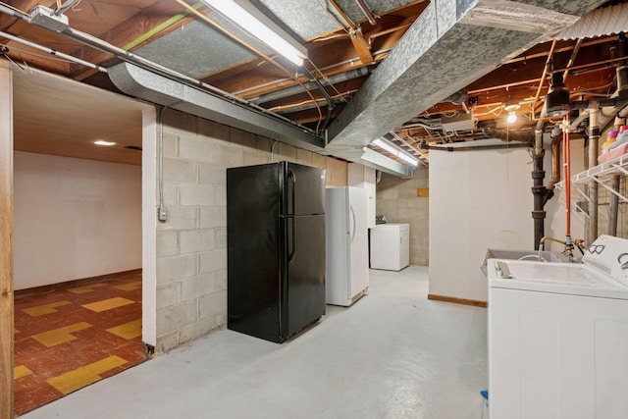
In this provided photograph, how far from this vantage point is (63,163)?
5.05 metres

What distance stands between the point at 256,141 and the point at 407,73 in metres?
2.32

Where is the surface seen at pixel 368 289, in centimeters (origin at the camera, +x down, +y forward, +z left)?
(130, 496, -88)

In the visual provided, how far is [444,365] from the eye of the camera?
2570 millimetres

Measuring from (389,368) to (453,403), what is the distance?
0.56 metres

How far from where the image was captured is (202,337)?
3.06 m

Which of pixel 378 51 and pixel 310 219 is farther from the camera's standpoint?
pixel 310 219

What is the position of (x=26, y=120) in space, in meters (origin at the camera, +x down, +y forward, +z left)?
(-0.88, 3.02, 2.84)

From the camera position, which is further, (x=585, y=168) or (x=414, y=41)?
(x=585, y=168)

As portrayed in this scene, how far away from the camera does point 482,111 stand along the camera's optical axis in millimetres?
3412

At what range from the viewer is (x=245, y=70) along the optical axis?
2.55 metres

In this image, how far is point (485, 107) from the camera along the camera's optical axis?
3309mm

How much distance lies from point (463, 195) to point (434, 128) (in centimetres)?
115

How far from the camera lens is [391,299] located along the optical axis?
14.6 ft

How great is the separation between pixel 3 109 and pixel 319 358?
2.80 metres

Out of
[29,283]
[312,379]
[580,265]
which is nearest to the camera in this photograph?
[580,265]

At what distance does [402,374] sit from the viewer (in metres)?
2.42

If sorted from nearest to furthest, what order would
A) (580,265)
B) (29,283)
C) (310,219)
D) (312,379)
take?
(580,265), (312,379), (310,219), (29,283)

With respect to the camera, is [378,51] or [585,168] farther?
[585,168]

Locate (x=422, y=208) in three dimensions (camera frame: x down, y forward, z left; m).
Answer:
(-0.02, 7.17, -2.54)

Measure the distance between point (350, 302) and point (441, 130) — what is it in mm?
2683

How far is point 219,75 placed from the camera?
8.57ft

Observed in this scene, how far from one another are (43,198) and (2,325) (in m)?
4.05
